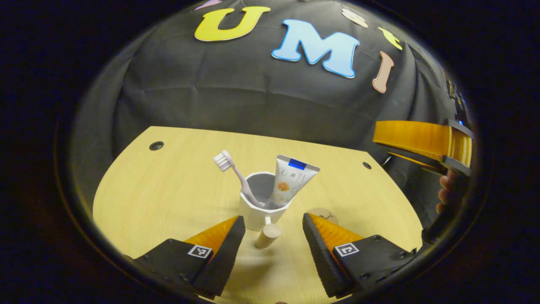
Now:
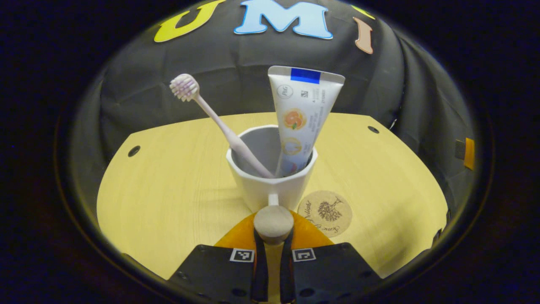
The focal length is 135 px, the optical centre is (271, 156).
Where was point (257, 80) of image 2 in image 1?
[281, 109]
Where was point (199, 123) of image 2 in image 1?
[225, 135]
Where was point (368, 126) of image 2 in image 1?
[363, 162]
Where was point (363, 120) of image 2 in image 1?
[360, 155]
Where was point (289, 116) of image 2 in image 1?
moved
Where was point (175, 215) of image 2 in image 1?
[207, 214]
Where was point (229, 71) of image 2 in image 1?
[259, 95]
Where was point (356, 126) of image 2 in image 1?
[352, 160]
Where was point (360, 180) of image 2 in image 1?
[346, 204]
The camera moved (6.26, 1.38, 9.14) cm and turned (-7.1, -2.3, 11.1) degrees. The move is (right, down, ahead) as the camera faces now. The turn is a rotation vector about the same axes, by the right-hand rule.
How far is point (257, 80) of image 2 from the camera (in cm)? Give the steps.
Match in image 1: (281, 109)
Lens distortion: too large to triangulate
Estimated depth ≈ 43.8 cm
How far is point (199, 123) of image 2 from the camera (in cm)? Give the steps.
Match in image 1: (225, 135)
Lens distortion: too large to triangulate
Estimated depth ≈ 42.3 cm
